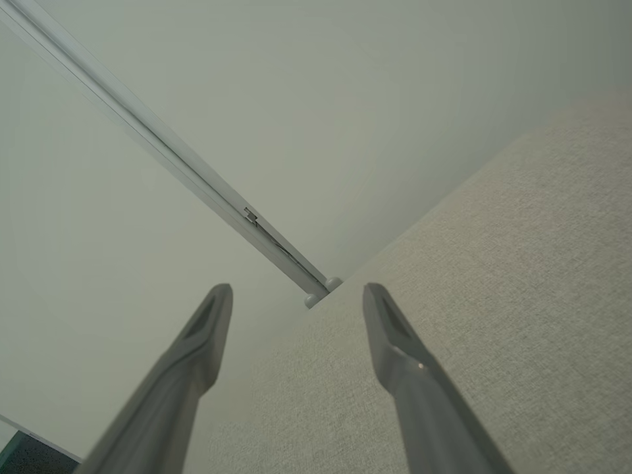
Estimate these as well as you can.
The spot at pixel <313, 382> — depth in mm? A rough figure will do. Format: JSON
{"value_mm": 321}
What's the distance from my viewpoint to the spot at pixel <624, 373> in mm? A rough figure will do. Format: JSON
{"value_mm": 162}
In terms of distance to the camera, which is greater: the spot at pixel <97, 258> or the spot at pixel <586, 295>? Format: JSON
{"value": "spot at pixel <97, 258>"}
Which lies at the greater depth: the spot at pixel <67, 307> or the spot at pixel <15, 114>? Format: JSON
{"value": "spot at pixel <67, 307>"}
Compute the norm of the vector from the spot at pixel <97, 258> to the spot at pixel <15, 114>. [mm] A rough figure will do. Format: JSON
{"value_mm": 333}
